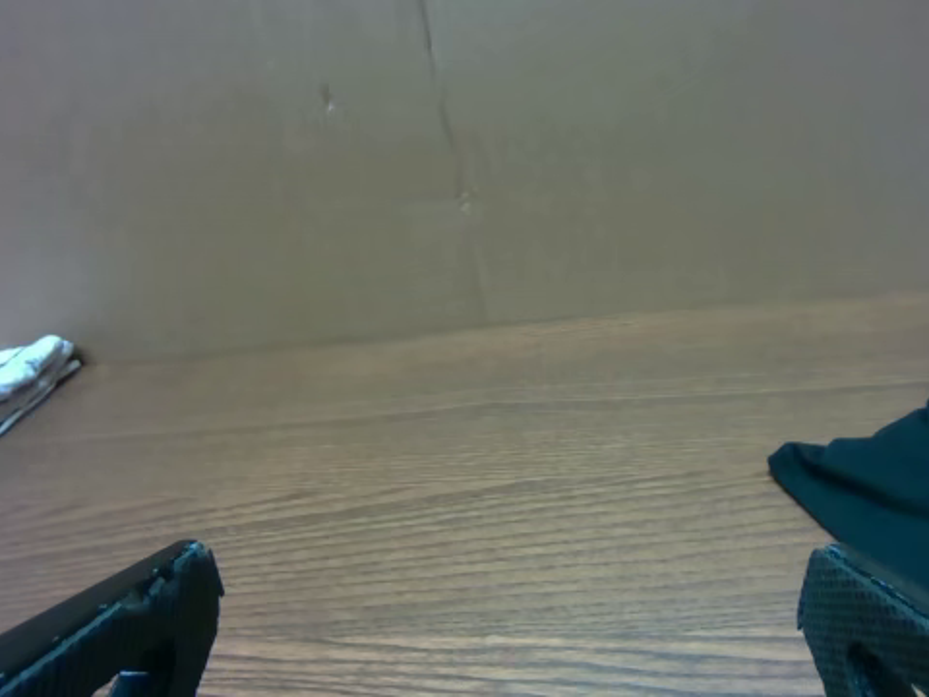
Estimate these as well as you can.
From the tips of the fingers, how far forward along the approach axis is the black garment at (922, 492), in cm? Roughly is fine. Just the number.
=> 21
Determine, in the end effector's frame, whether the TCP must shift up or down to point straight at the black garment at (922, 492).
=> down
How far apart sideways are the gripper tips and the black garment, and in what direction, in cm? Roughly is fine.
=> right 22
